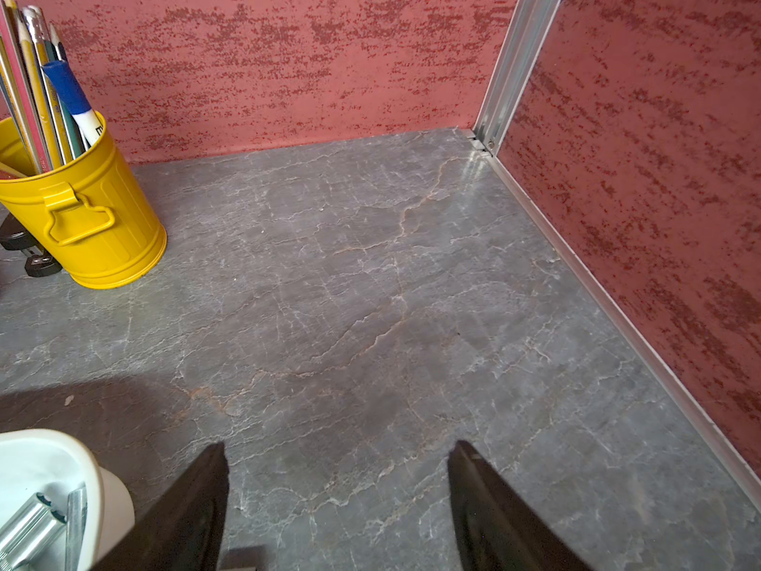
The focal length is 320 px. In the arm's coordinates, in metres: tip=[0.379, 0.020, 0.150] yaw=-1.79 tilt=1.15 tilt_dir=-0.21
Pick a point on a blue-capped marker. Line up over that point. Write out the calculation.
Blue-capped marker: pixel (75, 101)
Where the gripper would land: (339, 513)
Offset right in the image ≈ -0.197 m
Offset up in the image ≈ 0.228 m
Image right, in the arm's axes = (cos(yaw), sin(yaw)) = (cos(-1.79), sin(-1.79)) = (-0.217, -0.976)
Image up, in the arm's axes = (-sin(yaw), cos(yaw)) = (0.976, -0.217)
Move = offset right * image right + offset up * image up = -0.197 * (-0.217, -0.976) + 0.228 * (0.976, -0.217) = (0.265, 0.143) m
Goal = tip + move = (0.379, 0.020) + (0.265, 0.143) = (0.644, 0.163) m
Distance to move = sqrt(0.265^2 + 0.143^2) = 0.301 m
Already lined up (within 0.02 m)? 0.301 >= 0.02, so no
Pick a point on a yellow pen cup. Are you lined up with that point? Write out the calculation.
Yellow pen cup: pixel (95, 233)
Where the gripper would land: (339, 513)
Offset right in the image ≈ -0.192 m
Offset up in the image ≈ 0.164 m
Image right, in the arm's axes = (cos(yaw), sin(yaw)) = (cos(-1.79), sin(-1.79)) = (-0.217, -0.976)
Image up, in the arm's axes = (-sin(yaw), cos(yaw)) = (0.976, -0.217)
Move = offset right * image right + offset up * image up = -0.192 * (-0.217, -0.976) + 0.164 * (0.976, -0.217) = (0.202, 0.152) m
Goal = tip + move = (0.379, 0.020) + (0.202, 0.152) = (0.581, 0.172) m
Distance to move = sqrt(0.202^2 + 0.152^2) = 0.253 m
Lined up (within 0.02 m)? 0.253 >= 0.02, so no
